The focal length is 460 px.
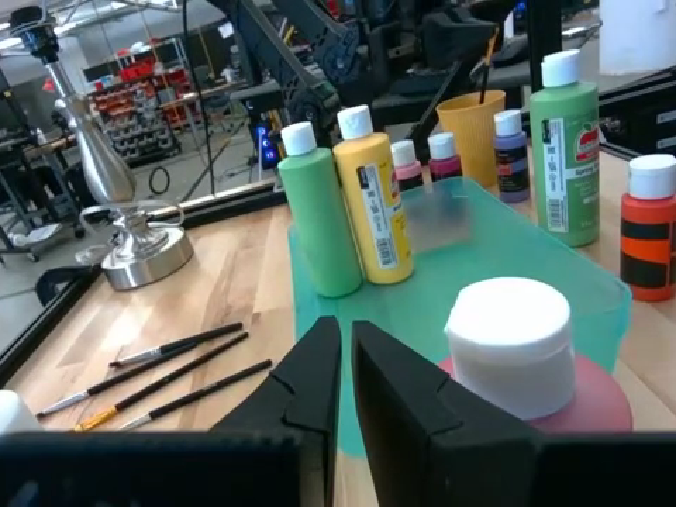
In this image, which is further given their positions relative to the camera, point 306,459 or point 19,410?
point 19,410

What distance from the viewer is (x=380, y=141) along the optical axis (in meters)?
0.384

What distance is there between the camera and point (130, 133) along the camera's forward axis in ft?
13.819

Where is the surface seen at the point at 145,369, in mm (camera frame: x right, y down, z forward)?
(-187, 113, 427)

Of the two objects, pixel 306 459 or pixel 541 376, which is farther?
pixel 541 376

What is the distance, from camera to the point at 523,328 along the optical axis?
10.6cm

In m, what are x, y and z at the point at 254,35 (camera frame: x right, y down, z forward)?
(-0.117, -0.302, 0.625)

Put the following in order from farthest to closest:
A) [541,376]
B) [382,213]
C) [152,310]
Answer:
[152,310] → [382,213] → [541,376]

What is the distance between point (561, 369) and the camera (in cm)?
10.8

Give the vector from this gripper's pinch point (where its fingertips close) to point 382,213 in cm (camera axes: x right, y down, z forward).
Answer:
(3.8, -5.6, 30.7)

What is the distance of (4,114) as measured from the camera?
11.129ft

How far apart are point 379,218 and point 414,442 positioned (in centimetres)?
36.0

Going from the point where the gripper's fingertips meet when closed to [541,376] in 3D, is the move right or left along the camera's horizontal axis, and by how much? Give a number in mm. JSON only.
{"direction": "right", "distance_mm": 44}

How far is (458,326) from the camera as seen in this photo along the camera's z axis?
112 millimetres

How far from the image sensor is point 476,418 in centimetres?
6.3

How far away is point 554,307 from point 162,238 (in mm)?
601

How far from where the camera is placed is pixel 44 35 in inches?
19.63

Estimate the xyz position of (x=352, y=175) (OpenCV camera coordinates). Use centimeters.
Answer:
(1.2, -6.8, 39.9)

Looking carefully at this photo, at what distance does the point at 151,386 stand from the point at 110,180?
302 mm

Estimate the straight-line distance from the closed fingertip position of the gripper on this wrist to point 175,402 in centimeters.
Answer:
31.6

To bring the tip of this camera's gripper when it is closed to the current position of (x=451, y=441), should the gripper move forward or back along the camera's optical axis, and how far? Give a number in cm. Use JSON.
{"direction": "back", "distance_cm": 5.4}

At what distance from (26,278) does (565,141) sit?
3.275m

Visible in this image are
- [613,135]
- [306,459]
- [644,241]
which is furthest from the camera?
[613,135]

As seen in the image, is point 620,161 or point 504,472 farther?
point 620,161

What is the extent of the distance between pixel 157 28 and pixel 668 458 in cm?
483.3

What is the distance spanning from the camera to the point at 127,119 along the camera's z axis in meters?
4.173

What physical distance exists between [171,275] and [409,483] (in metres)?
0.592
